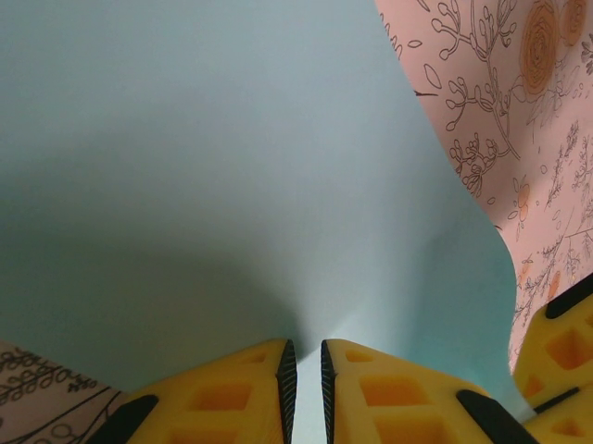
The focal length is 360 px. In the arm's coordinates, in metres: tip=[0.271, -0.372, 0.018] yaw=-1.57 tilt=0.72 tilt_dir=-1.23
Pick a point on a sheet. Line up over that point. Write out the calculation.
Sheet: at (232, 166)
Spot straight below the gripper: (297, 348)
Offset right in the image ≈ -0.017 m
Offset up in the image ≈ 0.050 m
Image right, in the arm's axes = (cos(yaw), sin(yaw)) = (cos(-1.57), sin(-1.57)) = (0.001, -1.000)
Image up, in the arm's axes = (-sin(yaw), cos(yaw)) = (1.000, 0.001)
Move = offset right · image right + offset up · image up = -0.017 · (0.001, -1.000) + 0.050 · (1.000, 0.001) = (0.050, 0.017) m
New position = tip + move = (0.271, -0.372) + (0.050, 0.017) = (0.321, -0.355) m
Distance to move = √(0.050² + 0.017²) = 0.053 m
Lined up already (within 0.02 m)? 0.053 ≥ 0.02, so no
